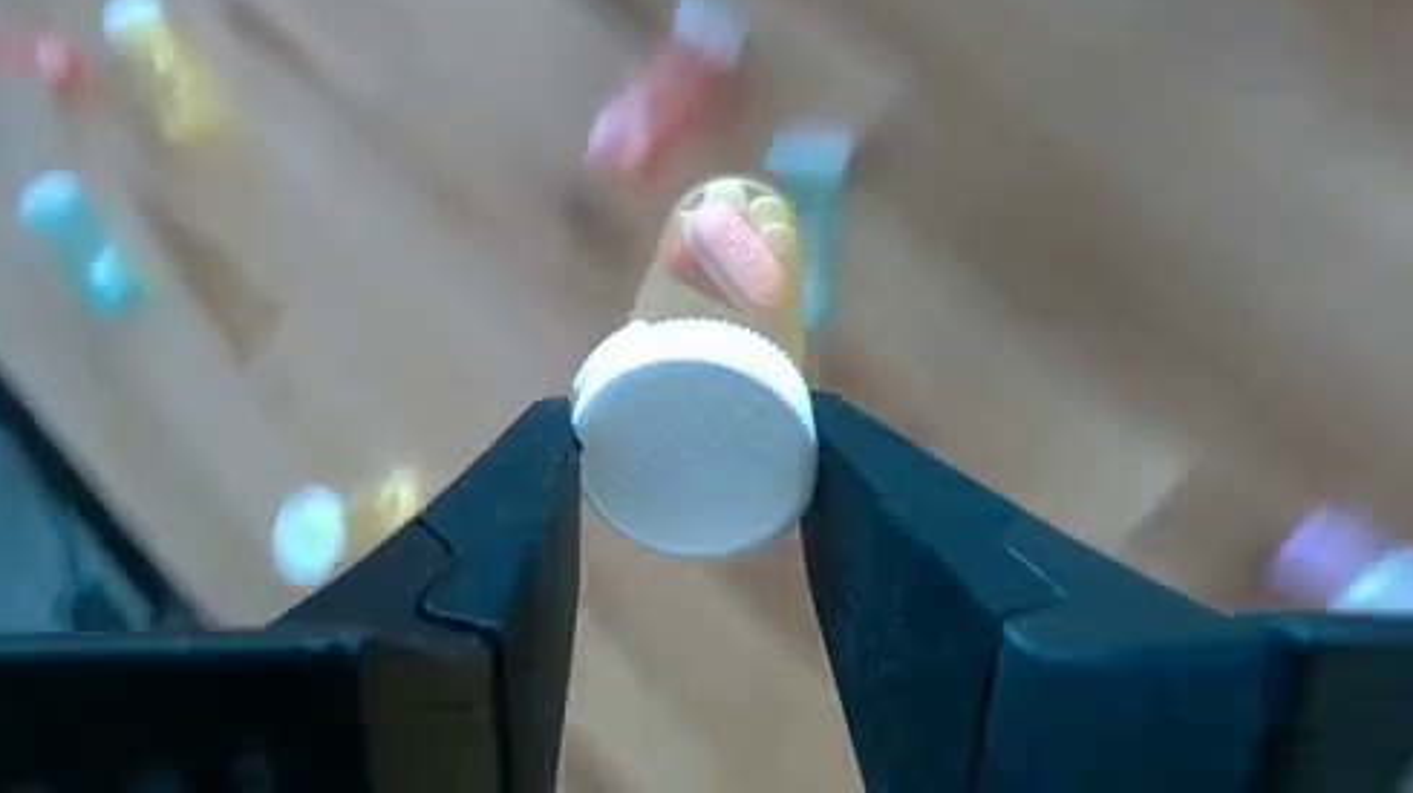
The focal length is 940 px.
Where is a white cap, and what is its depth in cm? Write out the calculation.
Pixel: (693, 402)
Endpoints: (578, 438), (814, 438)
Size in pixels = 814 - 578 = 236 px
Real size ~ 2.4 cm
Distance = focal length * real size / size in pixels = 940 * 2.4 / 236 = 9.6 cm
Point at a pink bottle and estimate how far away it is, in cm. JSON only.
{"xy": [1342, 566], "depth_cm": 27.1}
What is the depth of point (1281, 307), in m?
0.277
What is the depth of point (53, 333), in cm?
45.0
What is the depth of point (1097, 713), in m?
0.051
